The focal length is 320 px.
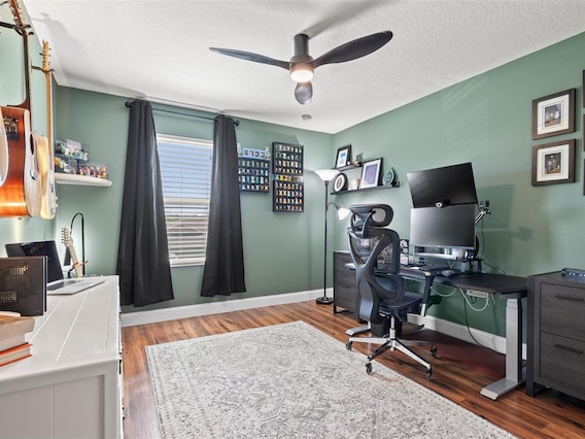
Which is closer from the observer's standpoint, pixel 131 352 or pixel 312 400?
pixel 312 400

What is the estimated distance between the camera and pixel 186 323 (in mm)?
3636

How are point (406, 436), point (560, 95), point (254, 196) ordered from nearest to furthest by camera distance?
point (406, 436)
point (560, 95)
point (254, 196)

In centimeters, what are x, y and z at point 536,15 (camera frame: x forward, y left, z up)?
(210, -163, 136)

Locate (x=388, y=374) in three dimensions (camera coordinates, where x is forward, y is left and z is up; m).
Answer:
(2.36, -0.72, -1.16)

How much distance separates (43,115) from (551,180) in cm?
396

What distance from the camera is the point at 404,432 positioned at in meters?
1.72

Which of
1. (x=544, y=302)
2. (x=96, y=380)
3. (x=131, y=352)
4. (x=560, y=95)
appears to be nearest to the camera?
(x=96, y=380)

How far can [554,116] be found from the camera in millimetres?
2424

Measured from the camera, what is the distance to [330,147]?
16.4 ft

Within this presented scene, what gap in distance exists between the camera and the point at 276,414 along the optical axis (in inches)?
74.5

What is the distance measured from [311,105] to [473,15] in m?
1.96

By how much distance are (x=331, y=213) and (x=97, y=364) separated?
13.9 feet

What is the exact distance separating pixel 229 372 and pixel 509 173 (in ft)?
9.41

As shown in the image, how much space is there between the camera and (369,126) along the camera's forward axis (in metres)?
4.26

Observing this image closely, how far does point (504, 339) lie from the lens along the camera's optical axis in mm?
2706

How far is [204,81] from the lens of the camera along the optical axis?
10.4 ft

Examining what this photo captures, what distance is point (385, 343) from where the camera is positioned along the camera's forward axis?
8.54ft

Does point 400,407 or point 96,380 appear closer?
point 96,380

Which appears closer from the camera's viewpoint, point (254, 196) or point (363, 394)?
point (363, 394)

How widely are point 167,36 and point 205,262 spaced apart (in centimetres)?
244

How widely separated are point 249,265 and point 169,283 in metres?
1.04

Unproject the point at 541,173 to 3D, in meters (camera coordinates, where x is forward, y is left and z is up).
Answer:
(2.51, -1.99, 0.37)
